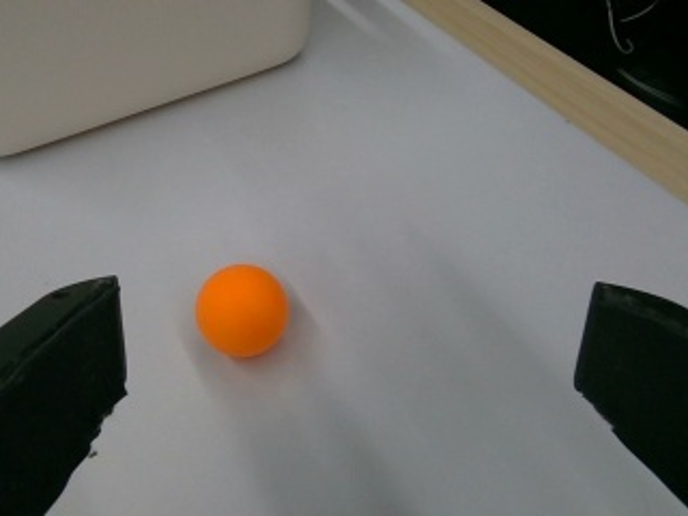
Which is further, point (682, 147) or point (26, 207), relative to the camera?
point (682, 147)

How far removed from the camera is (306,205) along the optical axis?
0.263 m

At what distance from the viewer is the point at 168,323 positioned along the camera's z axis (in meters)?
0.214

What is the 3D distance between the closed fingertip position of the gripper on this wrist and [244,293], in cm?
8.3

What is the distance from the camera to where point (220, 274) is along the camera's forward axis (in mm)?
195

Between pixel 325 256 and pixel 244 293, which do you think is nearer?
pixel 244 293

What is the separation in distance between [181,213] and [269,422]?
125 mm

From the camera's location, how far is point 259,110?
1.005ft

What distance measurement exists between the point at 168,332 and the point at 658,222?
0.270 m

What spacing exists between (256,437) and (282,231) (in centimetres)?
10.8

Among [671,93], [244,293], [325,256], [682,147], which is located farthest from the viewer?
[671,93]

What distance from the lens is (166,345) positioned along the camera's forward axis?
208mm

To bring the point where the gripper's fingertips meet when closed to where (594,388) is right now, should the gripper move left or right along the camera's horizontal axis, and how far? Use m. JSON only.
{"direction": "right", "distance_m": 0.045}

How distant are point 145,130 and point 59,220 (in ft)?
0.268

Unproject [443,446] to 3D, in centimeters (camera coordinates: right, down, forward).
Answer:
(4.0, 7.7, 19.4)

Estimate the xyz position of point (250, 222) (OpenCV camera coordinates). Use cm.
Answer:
(-5.2, -1.9, 25.3)

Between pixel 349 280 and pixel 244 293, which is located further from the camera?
pixel 349 280

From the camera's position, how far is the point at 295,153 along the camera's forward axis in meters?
0.286

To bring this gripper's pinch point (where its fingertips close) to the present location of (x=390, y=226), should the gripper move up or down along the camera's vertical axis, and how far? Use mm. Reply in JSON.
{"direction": "up", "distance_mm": 24}

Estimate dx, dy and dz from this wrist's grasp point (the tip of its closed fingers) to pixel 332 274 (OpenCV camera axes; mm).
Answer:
(-5, 2, 125)

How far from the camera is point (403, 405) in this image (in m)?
0.203

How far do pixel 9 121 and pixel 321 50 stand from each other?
216mm

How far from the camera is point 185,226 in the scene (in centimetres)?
24.7

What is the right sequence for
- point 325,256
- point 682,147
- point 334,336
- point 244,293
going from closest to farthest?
point 244,293 → point 334,336 → point 325,256 → point 682,147

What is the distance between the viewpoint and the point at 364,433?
0.638 feet

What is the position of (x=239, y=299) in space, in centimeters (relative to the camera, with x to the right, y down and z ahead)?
(-4.2, 1.7, 18.4)

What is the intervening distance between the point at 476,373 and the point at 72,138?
0.886ft
